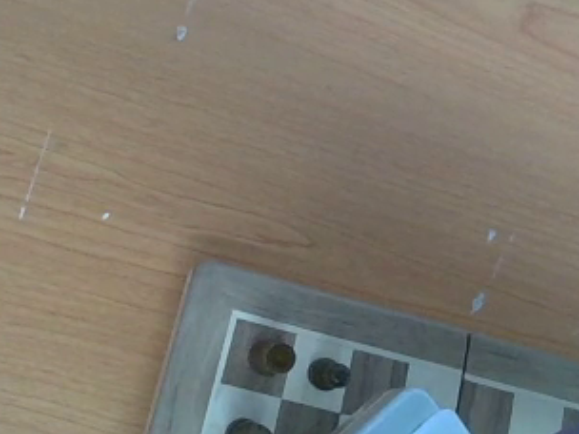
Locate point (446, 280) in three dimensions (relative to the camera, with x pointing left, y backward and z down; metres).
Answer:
(-0.086, -0.413, 0.034)

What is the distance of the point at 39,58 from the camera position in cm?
37.4

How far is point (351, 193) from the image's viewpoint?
406 millimetres

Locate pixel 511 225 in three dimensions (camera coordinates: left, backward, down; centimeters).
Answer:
(-12.6, -42.9, 0.4)

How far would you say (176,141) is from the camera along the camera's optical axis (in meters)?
0.386

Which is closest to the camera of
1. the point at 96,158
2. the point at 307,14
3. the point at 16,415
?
the point at 16,415

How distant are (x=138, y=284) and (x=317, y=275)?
0.304 ft

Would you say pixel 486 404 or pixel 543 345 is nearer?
pixel 486 404

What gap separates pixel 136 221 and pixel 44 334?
0.069m

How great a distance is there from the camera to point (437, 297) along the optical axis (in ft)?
1.344

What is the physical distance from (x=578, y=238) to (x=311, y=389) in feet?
0.621

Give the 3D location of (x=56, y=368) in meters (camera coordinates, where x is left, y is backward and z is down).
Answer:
(0.110, -0.353, 0.071)

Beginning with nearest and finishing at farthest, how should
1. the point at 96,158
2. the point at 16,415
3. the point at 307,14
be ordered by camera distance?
the point at 16,415 < the point at 96,158 < the point at 307,14

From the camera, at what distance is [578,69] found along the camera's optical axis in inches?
18.06

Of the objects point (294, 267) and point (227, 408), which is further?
point (294, 267)

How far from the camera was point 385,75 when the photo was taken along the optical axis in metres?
0.424

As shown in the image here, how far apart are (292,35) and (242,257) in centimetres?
12.8

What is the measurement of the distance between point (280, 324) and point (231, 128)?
0.353 ft

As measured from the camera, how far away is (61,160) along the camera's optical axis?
36.9cm

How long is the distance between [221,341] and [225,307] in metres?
0.016

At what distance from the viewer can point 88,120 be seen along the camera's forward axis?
37.6cm

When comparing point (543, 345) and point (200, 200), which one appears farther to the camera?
point (543, 345)

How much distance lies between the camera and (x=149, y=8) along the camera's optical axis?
39.3cm
